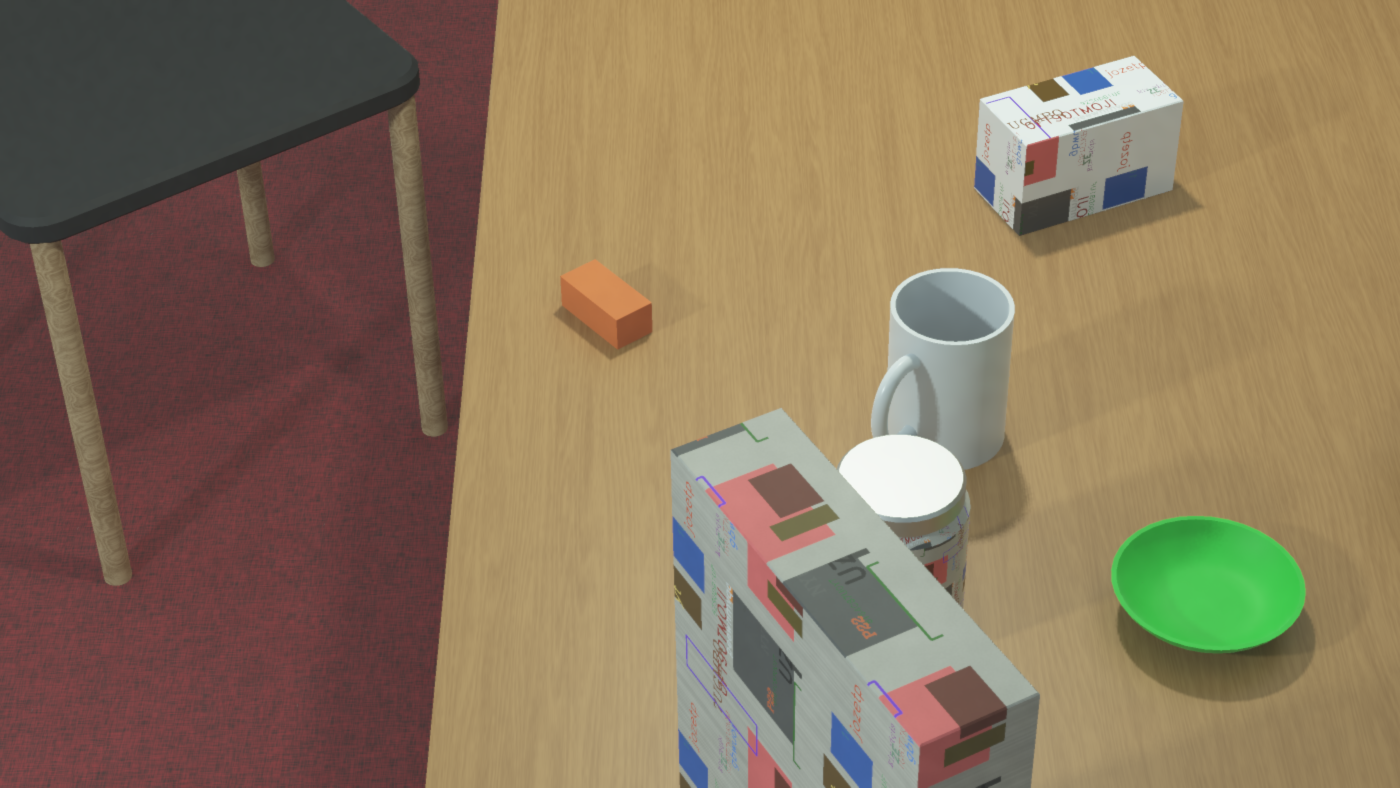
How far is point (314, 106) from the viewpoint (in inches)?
98.32

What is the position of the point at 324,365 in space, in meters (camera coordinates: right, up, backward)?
(-0.419, 0.032, -2.925)

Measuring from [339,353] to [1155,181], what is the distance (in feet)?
4.401

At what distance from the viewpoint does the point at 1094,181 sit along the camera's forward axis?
1787mm

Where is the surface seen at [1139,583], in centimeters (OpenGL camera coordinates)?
(25.5, -11.0, -151.7)

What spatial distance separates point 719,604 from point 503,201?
731 millimetres

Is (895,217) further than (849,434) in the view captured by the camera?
Yes

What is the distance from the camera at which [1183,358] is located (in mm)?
1686

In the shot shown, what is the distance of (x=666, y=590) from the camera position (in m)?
1.530

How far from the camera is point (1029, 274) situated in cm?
175.6

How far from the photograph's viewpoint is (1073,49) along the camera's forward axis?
6.451 ft

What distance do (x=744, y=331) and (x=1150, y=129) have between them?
0.317 m

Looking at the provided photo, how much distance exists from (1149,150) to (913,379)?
0.327 meters

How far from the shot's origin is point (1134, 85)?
1.792 meters

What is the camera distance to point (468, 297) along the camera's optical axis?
3016 mm

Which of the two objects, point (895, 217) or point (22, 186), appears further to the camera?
point (22, 186)

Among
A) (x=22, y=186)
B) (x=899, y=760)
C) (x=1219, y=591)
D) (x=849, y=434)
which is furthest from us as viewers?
(x=22, y=186)
